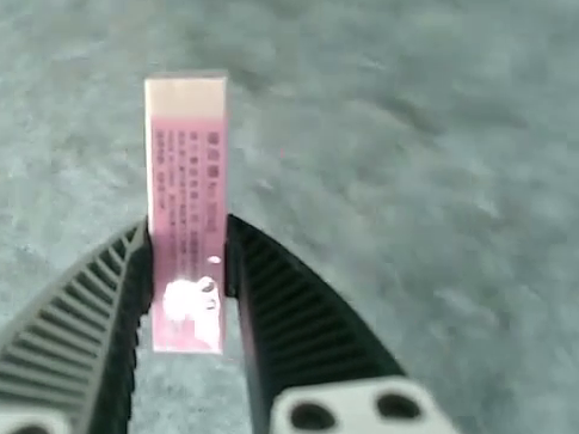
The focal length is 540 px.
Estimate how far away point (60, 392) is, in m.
0.080
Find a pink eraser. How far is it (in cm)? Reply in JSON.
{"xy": [185, 191], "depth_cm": 12.0}
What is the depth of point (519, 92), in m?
0.203
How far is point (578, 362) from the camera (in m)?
0.235
